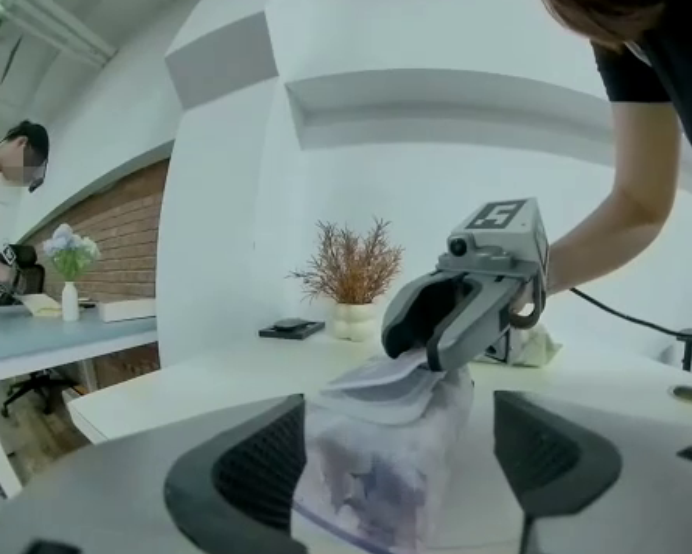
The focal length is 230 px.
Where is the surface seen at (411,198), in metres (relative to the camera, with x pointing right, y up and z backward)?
(0.186, 0.234, -0.654)

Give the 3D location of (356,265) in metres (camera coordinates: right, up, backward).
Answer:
(0.022, 0.024, -0.490)

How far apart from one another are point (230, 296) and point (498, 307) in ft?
1.999

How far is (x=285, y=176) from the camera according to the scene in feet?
2.245

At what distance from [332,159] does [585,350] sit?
86.3 cm

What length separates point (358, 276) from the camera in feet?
1.631

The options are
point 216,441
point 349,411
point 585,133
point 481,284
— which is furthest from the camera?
point 585,133

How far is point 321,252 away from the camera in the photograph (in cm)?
52.7

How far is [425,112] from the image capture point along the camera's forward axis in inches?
25.12

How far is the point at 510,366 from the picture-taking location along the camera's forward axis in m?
0.310

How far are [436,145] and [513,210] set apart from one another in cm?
57.9

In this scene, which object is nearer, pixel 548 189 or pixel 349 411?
pixel 349 411

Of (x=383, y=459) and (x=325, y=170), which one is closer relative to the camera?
(x=383, y=459)

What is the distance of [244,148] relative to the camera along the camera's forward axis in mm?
600

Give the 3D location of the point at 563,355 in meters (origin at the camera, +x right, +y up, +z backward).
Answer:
(0.405, -0.155, -0.314)

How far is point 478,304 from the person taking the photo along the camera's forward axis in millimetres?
139

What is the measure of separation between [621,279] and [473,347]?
33.22 inches

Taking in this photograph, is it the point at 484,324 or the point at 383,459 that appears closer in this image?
the point at 383,459

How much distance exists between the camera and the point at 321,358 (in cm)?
41.3

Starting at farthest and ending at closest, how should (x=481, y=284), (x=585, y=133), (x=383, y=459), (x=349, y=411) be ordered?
(x=585, y=133), (x=481, y=284), (x=349, y=411), (x=383, y=459)

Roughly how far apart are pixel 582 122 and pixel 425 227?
0.725m

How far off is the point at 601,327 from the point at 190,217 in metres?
1.290

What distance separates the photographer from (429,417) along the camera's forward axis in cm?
11.2
